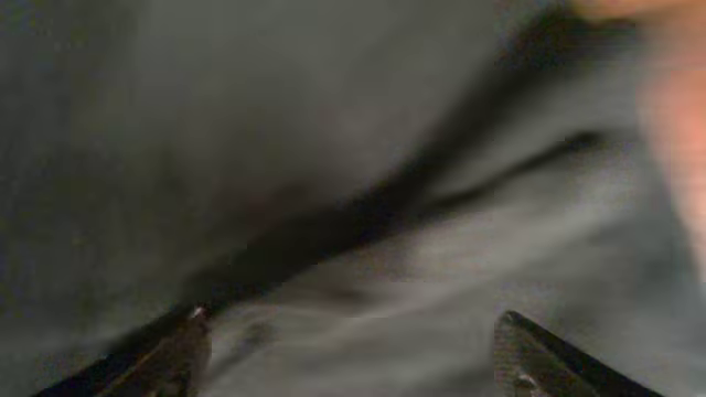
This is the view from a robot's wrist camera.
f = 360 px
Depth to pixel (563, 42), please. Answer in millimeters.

128

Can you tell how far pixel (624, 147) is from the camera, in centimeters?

13.3

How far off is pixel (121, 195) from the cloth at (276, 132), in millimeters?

72

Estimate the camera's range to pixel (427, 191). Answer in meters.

0.138

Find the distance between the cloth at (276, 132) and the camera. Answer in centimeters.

14.4

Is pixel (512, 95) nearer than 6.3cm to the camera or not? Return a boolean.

false

